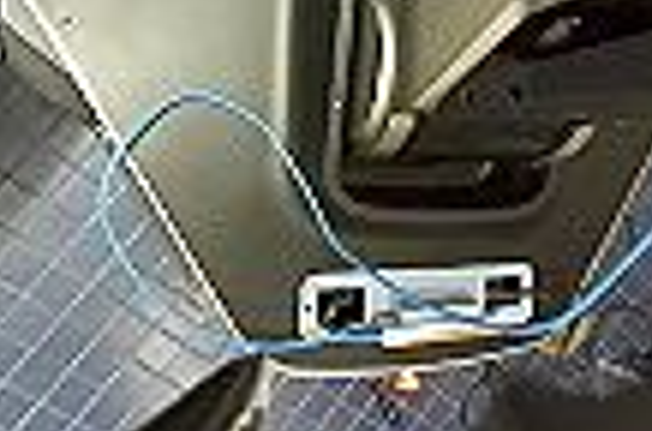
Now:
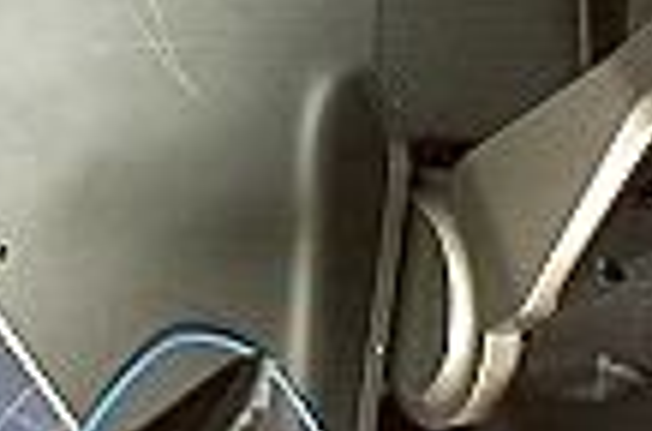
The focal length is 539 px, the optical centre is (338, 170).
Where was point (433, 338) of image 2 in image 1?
[370, 81]
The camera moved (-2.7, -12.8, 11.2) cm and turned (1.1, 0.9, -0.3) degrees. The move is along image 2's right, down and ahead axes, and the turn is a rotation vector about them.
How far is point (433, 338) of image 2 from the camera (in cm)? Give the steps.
Match in image 1: (370, 81)
Lens distortion: small
Corrected for the turn = (370, 81) rotated by (-1.1, -0.9, 0.3) degrees = (362, 92)
Disparity in y = 92 - 338 = -246 px
Pixels from centre = 92 - 170 = -78 px
Depth = (focal length * move down - pixels from centre * move ahead) / disparity = (539 * (-12.8) - (-78) * 11.2) / (-246) = (-6899.2 - (-873.6)) / (-246) = -6025.6 / (-246) = 24.5 cm
